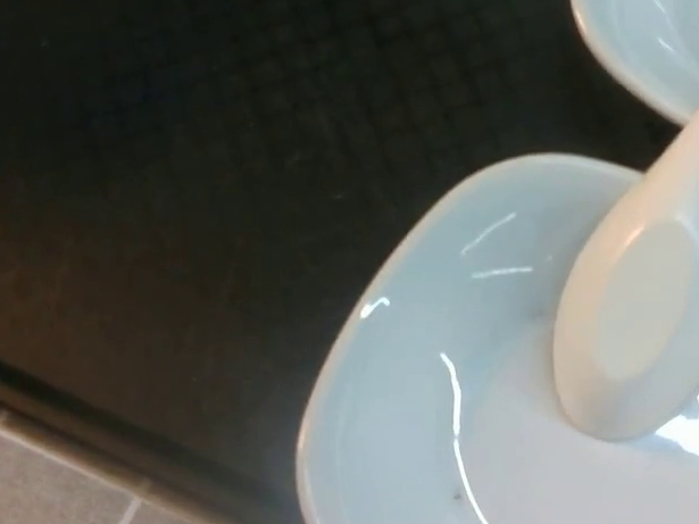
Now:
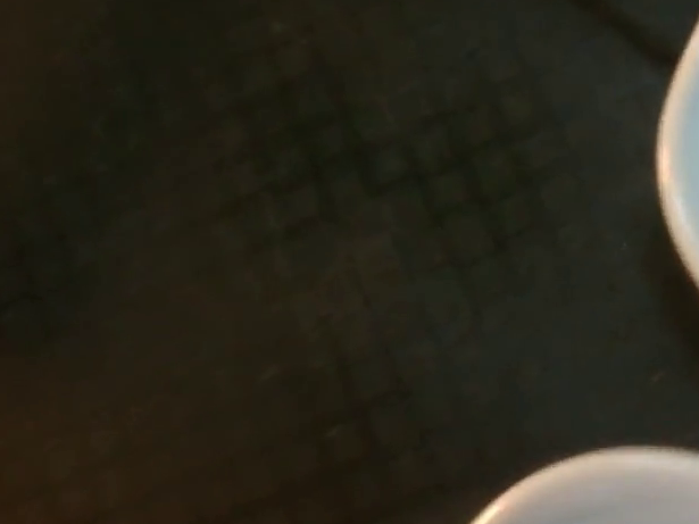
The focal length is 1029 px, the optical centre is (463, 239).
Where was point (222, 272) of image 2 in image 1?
[263, 92]
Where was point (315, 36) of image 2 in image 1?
out of view
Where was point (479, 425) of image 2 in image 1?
[445, 188]
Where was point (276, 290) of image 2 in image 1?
[303, 104]
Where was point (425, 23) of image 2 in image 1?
out of view
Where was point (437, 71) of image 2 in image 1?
out of view
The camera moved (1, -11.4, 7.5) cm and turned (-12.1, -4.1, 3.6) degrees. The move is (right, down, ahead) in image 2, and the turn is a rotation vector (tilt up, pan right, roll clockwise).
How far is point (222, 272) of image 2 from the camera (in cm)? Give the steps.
Same point in image 1: (263, 92)
Lens distortion: small
Without the rotation = (263, 92) rotated by (12.1, 4.1, -3.6) degrees = (314, -125)
Parallax in y = -125 - 272 = -397 px
Pixels from centre = -125 - 239 = -364 px
Depth = (focal length * move down - pixels from centre * move ahead) / parallax = (1029 * (-11.4) - (-364) * 7.5) / (-397) = (-11730.6 - (-2730)) / (-397) = -9000.6 / (-397) = 22.7 cm
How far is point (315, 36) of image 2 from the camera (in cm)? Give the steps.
Same point in image 1: out of view, so can't triangulate
Depth ~ 23.2 cm
